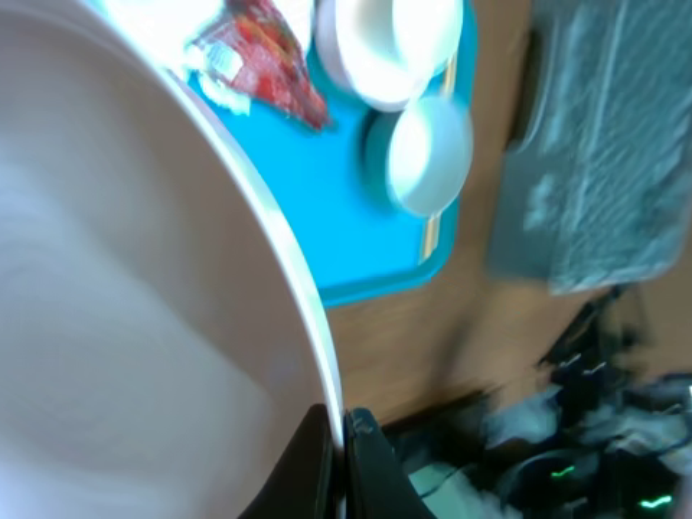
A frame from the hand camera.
Depth estimate for the point at [444, 54], please. Measure in centimeters. Reply in plain English.
It's about 37 centimeters away.

Along the viewing direction, how far away is the point at [441, 313], in centimeters? Reply in plain English.
I'd say 62 centimeters.

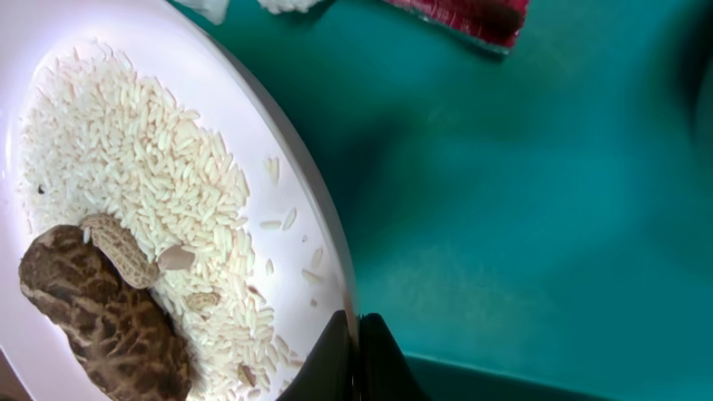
Depth estimate for the point at [589, 262], please. Measure in centimeters. Reply in plain English.
It's about 14 centimeters away.

Along the viewing direction, how far away is the point at [486, 326], in centimeters? Reply in plain English.
I'd say 16 centimeters.

